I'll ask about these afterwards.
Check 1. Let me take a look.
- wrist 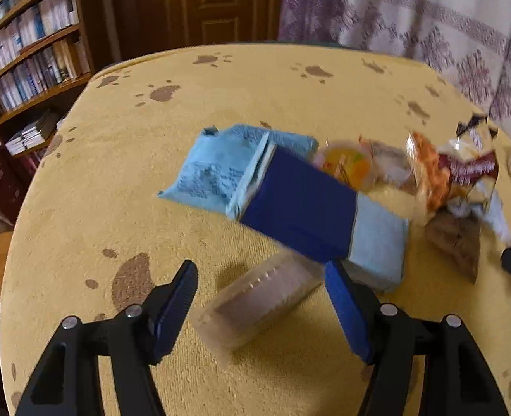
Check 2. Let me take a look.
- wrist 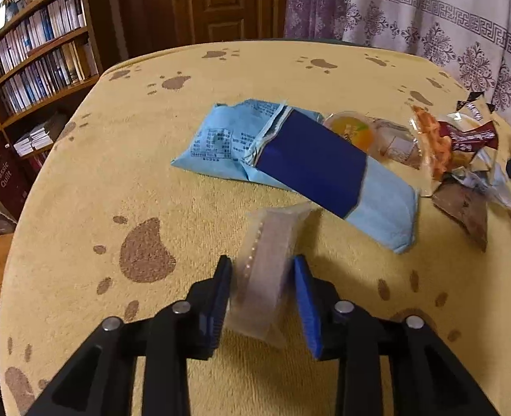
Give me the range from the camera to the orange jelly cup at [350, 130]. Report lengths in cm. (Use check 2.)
16.0
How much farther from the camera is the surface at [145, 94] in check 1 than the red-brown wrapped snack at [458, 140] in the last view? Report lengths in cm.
14.0
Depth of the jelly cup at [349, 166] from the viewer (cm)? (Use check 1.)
15.9
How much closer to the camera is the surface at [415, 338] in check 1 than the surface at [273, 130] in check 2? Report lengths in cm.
7.2
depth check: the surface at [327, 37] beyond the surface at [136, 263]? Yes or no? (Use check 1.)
Yes
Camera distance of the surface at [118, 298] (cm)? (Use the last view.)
11.7
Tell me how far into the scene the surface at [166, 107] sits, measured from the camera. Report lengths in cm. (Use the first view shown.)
24.3
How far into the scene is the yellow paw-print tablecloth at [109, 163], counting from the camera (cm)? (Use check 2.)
18.4
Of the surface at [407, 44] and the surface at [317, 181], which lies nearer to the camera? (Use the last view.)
surface at [317, 181]
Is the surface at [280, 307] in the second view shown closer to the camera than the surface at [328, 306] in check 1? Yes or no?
Yes
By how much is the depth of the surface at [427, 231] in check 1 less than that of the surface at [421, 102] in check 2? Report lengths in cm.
12.1
